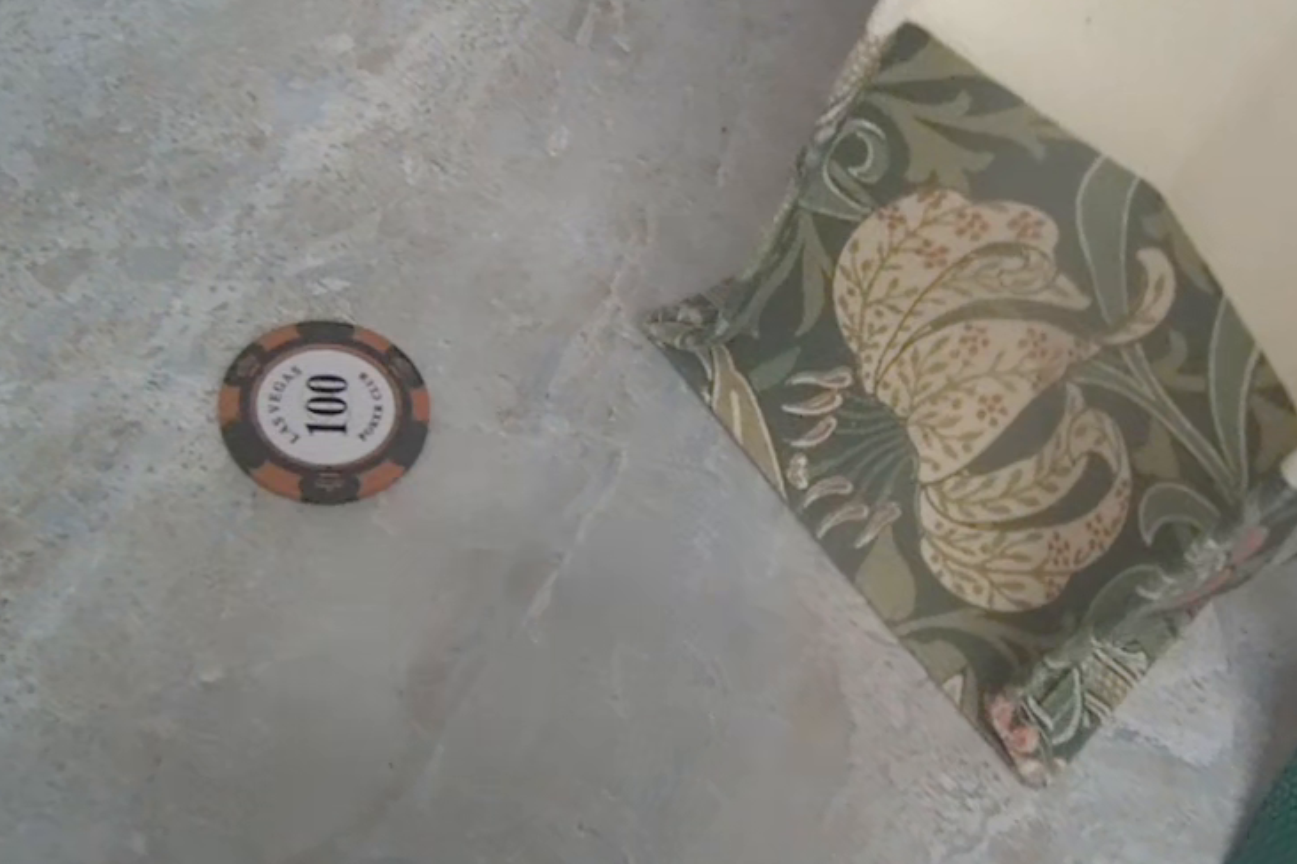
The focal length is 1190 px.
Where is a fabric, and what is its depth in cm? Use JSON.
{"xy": [982, 368], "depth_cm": 22.4}
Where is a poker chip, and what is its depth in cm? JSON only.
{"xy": [318, 396], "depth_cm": 23.1}
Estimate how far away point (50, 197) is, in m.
0.24
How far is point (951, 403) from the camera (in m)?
0.23
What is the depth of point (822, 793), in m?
0.22
